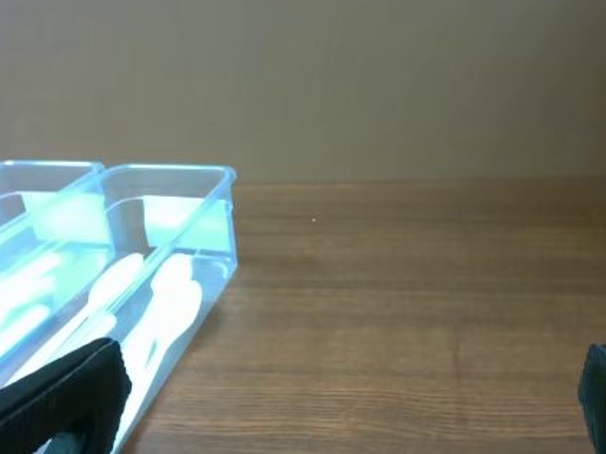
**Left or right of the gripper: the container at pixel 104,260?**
left

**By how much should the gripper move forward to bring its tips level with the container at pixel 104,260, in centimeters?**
31.4 cm

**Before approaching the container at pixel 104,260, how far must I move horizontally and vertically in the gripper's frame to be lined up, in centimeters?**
24.5 cm to the left; 18.0 cm down

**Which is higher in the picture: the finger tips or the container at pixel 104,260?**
the container at pixel 104,260

